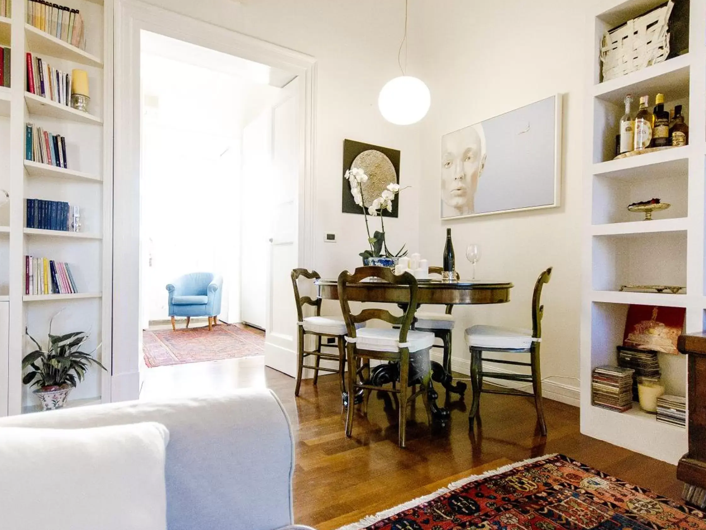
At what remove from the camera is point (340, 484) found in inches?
67.4

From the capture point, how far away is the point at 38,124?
92.4 inches

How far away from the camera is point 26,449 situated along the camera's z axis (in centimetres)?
49

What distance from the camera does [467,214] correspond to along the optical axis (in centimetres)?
356

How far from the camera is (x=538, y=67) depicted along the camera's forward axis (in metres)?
3.05

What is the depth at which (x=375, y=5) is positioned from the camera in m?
3.65

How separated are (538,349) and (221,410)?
2.12 meters

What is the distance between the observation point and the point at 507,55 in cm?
327

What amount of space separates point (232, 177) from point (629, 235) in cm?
542

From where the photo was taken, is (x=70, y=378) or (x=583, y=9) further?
(x=583, y=9)

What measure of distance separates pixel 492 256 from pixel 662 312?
4.13ft

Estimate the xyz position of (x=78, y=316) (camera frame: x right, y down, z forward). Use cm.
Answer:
(-176, 33, 249)

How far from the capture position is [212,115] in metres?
5.63

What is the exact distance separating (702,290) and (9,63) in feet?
11.9

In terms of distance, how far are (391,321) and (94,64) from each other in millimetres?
2493

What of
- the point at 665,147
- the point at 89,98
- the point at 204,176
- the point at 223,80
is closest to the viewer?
the point at 665,147

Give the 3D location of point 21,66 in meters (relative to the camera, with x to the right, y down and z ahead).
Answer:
(-1.74, -1.04, 2.00)

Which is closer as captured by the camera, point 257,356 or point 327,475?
point 327,475

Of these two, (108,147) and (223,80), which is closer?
(108,147)

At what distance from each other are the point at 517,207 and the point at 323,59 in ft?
6.81

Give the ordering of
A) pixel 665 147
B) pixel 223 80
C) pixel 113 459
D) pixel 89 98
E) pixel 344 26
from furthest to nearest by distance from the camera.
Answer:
pixel 223 80 > pixel 344 26 > pixel 89 98 > pixel 665 147 > pixel 113 459

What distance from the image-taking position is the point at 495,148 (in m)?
3.32

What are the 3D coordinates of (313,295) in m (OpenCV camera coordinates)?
(-0.36, 0.27, 3.52)
